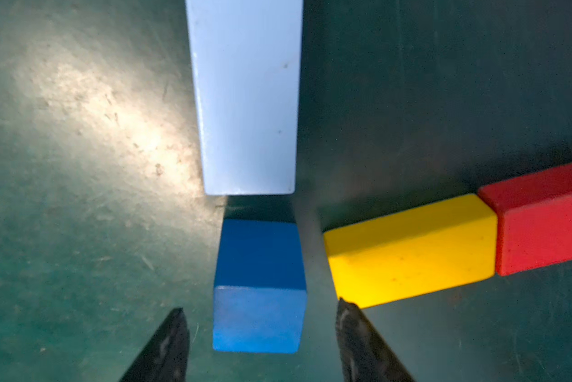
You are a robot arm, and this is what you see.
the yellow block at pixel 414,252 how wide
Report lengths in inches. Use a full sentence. The yellow block at pixel 414,252 has a width of 1.2 inches.
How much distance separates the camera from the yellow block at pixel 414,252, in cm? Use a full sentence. The distance between the lens and the yellow block at pixel 414,252 is 11.0 centimeters.
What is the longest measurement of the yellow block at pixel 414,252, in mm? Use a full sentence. Tip to tip, the yellow block at pixel 414,252 measures about 59 millimeters.
